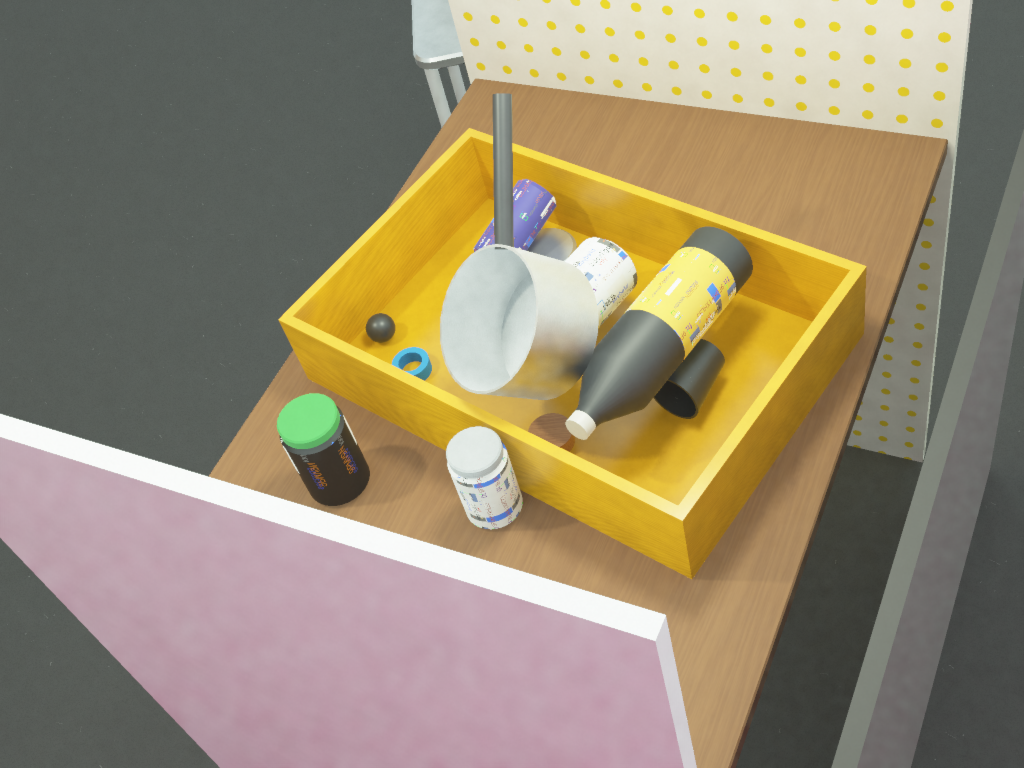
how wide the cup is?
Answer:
Around 5 centimetres across.
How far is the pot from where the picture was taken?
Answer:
The pot sits about 152 centimetres away.
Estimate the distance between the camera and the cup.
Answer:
146 centimetres from the camera.
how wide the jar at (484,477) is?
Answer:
My estimate is 7 centimetres.
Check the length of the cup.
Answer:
Best guess, 10 centimetres.
